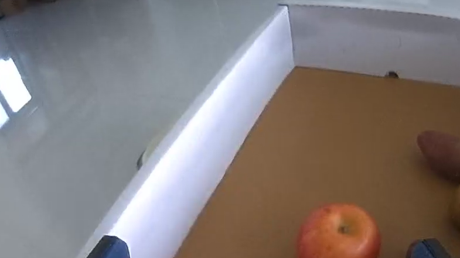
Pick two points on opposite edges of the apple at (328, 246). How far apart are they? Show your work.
True span ≈ 6.4 cm
Edge pixels: (297, 246), (380, 246)
Span in pixels = 380 − 297 = 83 px
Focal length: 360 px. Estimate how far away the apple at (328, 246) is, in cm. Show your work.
Distance = focal length × true span ÷ span in pixels = 360 × 6.4 ÷ 83 = 27.8 cm
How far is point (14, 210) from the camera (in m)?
1.278
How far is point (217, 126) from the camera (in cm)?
35.2
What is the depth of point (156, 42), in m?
2.080
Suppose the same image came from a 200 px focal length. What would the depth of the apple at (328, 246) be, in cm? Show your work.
Distance = focal length × true span ÷ span in pixels = 200 × 6.4 ÷ 83 = 15.4 cm
